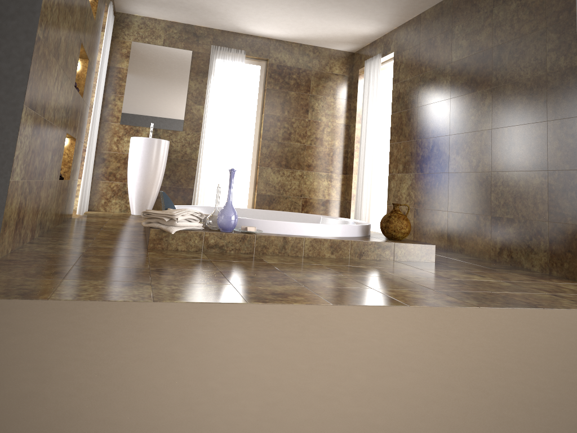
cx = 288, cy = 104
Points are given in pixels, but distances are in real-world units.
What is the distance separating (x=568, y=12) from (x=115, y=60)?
4.97 metres

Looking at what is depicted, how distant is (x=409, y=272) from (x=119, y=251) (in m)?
1.70

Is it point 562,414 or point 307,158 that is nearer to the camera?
point 562,414

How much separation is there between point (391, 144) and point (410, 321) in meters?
4.09

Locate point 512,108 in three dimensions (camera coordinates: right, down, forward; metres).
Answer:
(1.79, 0.03, 3.89)

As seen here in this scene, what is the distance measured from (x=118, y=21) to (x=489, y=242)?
4.95 meters

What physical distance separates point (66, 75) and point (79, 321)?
2290 millimetres

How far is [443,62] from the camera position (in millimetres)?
4913

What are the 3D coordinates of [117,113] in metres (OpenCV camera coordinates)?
(-2.13, 0.11, 6.07)

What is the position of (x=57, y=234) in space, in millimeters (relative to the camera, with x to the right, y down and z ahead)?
(-1554, 878, 3280)

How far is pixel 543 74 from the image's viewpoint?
3.63 m

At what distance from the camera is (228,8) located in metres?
5.81

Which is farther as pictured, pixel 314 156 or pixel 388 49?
pixel 314 156

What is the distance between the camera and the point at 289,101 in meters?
6.75

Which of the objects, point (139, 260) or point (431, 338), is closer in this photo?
point (431, 338)

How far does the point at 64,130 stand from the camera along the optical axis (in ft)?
11.7

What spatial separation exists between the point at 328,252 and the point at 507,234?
1.51 metres

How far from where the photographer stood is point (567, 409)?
1.06 m

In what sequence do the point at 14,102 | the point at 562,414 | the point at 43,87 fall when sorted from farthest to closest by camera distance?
the point at 43,87 → the point at 14,102 → the point at 562,414

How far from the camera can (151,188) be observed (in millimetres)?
5691

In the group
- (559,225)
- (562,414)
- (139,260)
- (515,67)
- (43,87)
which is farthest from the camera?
(515,67)

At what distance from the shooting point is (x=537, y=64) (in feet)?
12.1

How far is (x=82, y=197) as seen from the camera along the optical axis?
4826 mm
